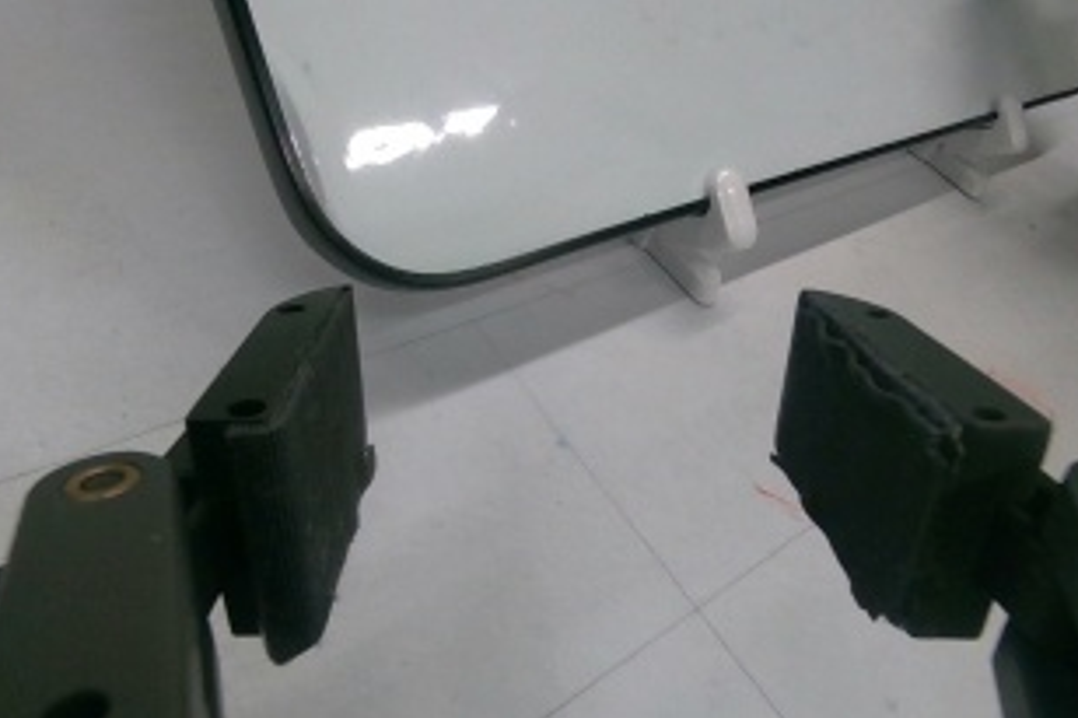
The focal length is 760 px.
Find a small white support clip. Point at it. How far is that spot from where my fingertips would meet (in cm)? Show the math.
Where the fingertips would meet: pixel (562, 384), depth ≈ 10.8 cm
Small white support clip: pixel (691, 246), depth ≈ 22.2 cm
Forward = object depth − fingertip depth = 22.2 − 10.8 = 11.4 cm
Right of the fingertips ≈ 4.3 cm
Down from the fingertips ≈ -4.5 cm
Total distance = √(forward² + right² + down²) = √(11.4² + 4.3² + (-4.5)²) = 13.0 cm
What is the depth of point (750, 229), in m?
0.211
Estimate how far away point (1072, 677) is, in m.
0.066
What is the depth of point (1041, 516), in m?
0.077
